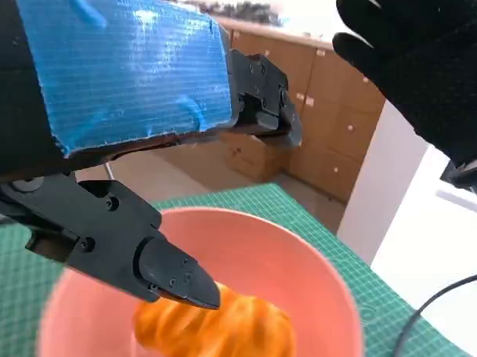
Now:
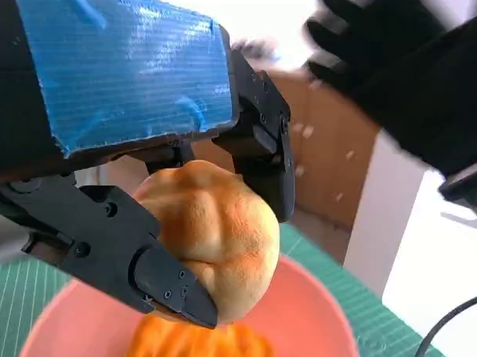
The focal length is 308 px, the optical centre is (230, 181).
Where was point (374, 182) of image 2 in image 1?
[373, 159]
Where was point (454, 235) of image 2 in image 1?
[447, 213]
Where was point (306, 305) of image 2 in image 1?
[311, 279]
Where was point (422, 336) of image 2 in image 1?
[414, 309]
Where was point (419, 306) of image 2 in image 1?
[406, 278]
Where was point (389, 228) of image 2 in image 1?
[384, 204]
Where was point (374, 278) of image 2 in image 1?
[366, 251]
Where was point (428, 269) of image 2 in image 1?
[418, 244]
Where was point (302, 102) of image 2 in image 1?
[305, 73]
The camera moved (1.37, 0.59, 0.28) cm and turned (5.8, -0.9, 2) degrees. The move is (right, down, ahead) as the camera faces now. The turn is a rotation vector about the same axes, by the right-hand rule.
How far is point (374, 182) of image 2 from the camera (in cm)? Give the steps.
In image 1: (373, 159)
Lens distortion: small
With the camera's turn undone = (373, 159) rotated by (-5.8, 0.9, -2) degrees = (378, 185)
Disparity in x = 378 − 374 = 4 px, too small to triangulate
Estimated depth ≈ 81.8 cm
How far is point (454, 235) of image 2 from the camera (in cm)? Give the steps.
In image 1: (447, 213)
Lens distortion: small
With the camera's turn undone = (447, 213) rotated by (-5.8, 0.9, -2) degrees = (459, 238)
Disparity in x = 459 − 454 = 5 px, too small to triangulate
Estimated depth ≈ 76.9 cm
